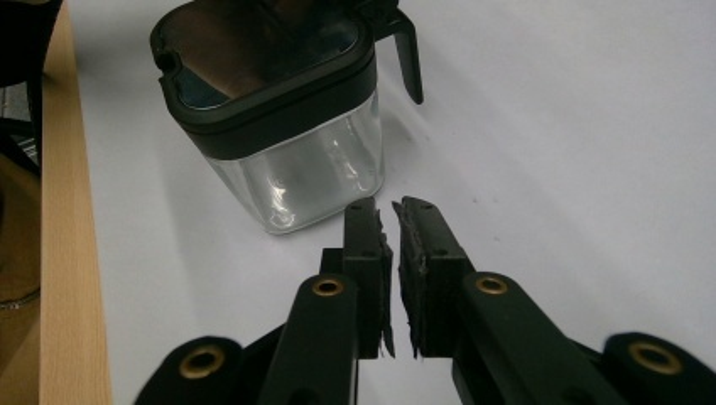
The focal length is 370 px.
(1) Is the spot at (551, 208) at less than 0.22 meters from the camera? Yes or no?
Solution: Yes
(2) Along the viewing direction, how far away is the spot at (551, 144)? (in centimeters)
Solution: About 19.5 centimeters
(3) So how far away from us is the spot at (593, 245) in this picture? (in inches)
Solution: About 6.5 inches
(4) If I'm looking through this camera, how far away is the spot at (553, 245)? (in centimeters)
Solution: About 16.7 centimeters
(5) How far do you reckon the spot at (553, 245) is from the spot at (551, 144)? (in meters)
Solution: About 0.060 meters
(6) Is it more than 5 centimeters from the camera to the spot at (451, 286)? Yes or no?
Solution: Yes
